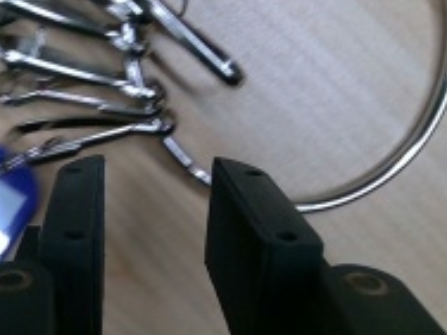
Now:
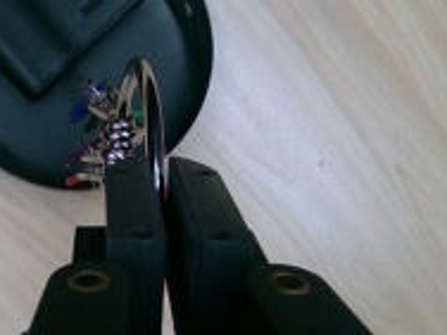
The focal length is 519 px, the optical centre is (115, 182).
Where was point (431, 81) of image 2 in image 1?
out of view
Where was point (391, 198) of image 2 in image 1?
out of view
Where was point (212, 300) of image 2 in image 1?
on the gripper
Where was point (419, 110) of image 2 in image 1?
out of view
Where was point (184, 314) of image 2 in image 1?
on the gripper
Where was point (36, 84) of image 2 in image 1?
out of view
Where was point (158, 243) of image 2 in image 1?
on the gripper
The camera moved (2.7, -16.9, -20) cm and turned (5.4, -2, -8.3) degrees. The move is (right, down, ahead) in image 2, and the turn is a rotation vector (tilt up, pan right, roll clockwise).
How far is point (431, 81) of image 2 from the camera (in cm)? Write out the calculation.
Same point in image 1: out of view, so can't triangulate
Depth by eye ≈ 33.1 cm
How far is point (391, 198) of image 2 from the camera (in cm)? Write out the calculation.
Same point in image 1: out of view, so can't triangulate
Depth by eye ≈ 33.3 cm
